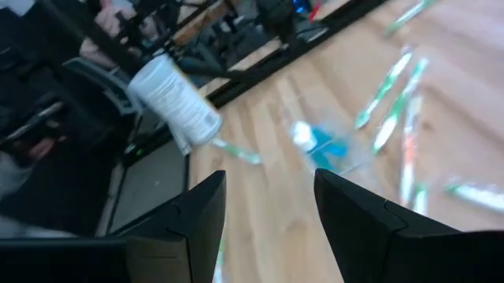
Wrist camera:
State whether the holder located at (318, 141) appears left or right of the gripper. Tell me briefly. For the holder, it's right.
Estimate how much forward motion is left before the fingertips draw level with the holder. Tell me briefly. Roughly 24.5 centimeters ahead of the tips.
